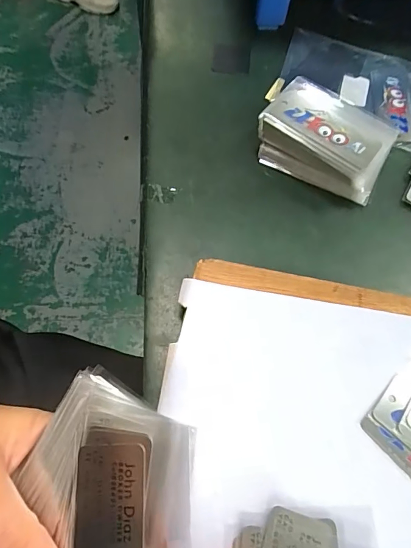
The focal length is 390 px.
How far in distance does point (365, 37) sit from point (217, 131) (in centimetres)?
17.9

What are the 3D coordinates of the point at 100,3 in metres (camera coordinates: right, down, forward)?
(-0.374, -0.959, 1.391)

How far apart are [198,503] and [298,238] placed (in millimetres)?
153

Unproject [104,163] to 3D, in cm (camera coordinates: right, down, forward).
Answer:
(-29.3, -32.2, 113.8)

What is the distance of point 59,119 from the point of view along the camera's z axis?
1237 mm

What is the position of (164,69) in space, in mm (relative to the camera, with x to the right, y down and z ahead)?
(-31, -152, 292)

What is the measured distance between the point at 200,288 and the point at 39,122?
1.229 meters

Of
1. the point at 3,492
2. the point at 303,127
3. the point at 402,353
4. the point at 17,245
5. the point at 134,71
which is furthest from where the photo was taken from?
the point at 134,71

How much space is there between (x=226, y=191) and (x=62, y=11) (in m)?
1.563

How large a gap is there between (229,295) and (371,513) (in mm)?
119

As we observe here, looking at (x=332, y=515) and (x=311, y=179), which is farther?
(x=311, y=179)

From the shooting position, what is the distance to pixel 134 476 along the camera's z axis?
5.95 inches

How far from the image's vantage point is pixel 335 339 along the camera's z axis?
20.7 cm

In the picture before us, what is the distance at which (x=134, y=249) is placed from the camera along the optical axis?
1.038 metres

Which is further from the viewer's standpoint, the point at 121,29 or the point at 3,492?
the point at 121,29

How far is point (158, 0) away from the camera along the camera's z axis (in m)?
0.324

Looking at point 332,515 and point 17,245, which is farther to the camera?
point 17,245

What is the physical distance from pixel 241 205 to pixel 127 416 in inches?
5.90

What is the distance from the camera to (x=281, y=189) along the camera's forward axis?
0.258 metres

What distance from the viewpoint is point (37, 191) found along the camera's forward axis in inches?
43.28

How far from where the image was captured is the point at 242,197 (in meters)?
0.257

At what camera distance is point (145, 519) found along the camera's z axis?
146mm

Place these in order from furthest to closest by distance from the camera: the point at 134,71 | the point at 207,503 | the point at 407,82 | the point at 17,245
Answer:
the point at 134,71 > the point at 17,245 > the point at 407,82 > the point at 207,503
